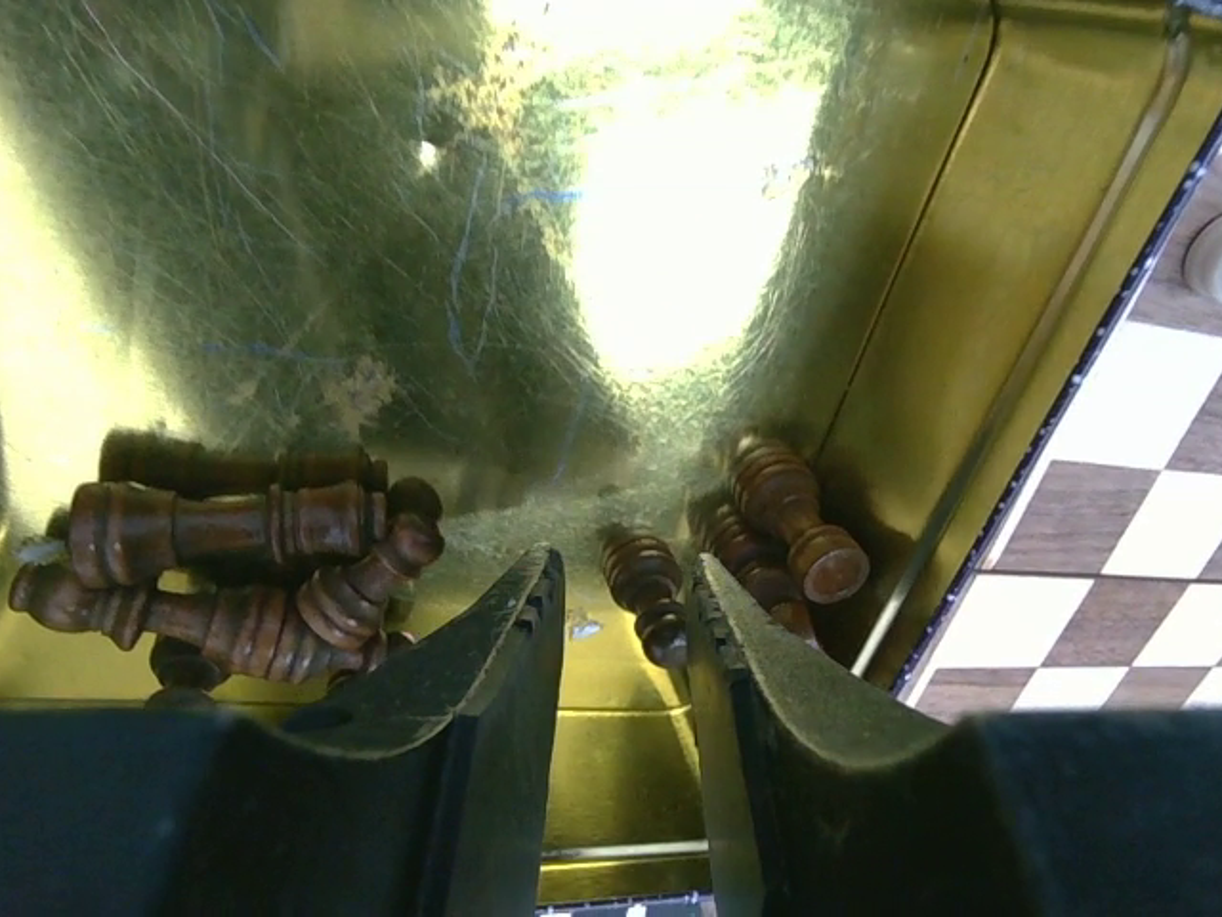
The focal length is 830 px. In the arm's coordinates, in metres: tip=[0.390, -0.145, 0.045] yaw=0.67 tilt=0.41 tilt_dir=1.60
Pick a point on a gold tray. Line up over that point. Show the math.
Gold tray: at (527, 239)
Where the gripper would land: (597, 502)
Gap right in the image ≈ -0.011 m
Gap up in the image ≈ 0.054 m
Image right, in the arm's axes = (cos(yaw), sin(yaw)) = (cos(0.67), sin(0.67)) = (0.784, 0.621)
Image up, in the arm's axes = (-sin(yaw), cos(yaw)) = (-0.621, 0.784)
Move = gap right × image right + gap up × image up = -0.011 × (0.784, 0.621) + 0.054 × (-0.621, 0.784) = (-0.042, 0.036) m
Target = tip + move = (0.390, -0.145) + (-0.042, 0.036) = (0.348, -0.109) m
Length of the move = √((-0.042)² + 0.036²) = 0.055 m
Lined up before moving (within 0.02 m)? 0.055 ≥ 0.02, so no
